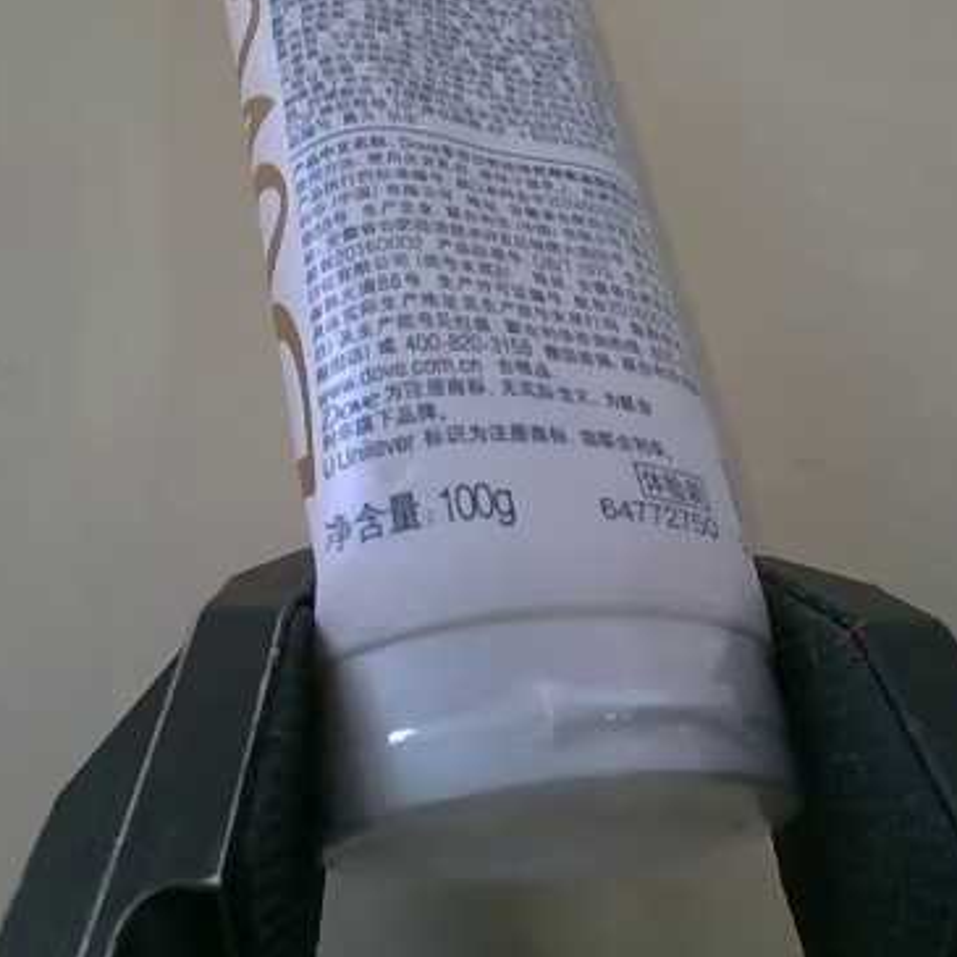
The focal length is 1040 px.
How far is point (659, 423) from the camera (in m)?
0.087
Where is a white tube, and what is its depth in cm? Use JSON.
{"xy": [538, 606], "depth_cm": 7.3}
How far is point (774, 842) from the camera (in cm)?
8.7
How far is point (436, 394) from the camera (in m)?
0.083
